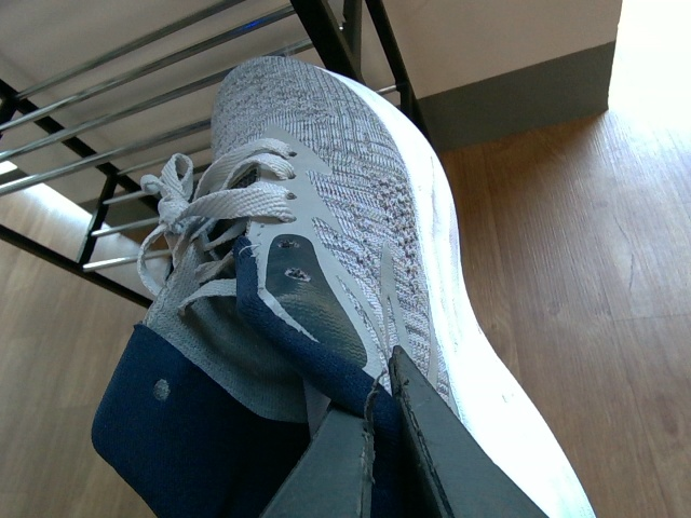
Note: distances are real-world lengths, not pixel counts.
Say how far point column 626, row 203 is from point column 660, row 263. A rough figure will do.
4 inches
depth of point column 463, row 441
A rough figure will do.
3 inches
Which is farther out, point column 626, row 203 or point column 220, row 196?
point column 626, row 203
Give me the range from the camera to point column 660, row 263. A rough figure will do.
20 inches
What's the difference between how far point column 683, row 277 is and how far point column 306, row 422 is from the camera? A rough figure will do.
16 inches
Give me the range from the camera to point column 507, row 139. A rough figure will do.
26 inches
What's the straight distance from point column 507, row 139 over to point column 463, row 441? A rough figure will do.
27 inches
